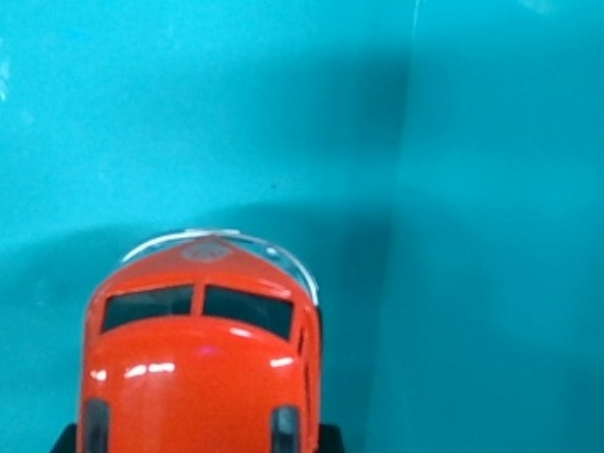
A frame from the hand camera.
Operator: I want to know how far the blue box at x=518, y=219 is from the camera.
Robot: roughly 6.3 inches
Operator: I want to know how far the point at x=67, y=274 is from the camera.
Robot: roughly 7.5 inches
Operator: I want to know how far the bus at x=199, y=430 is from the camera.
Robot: roughly 4.7 inches
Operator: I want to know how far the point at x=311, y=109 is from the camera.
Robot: roughly 7.8 inches
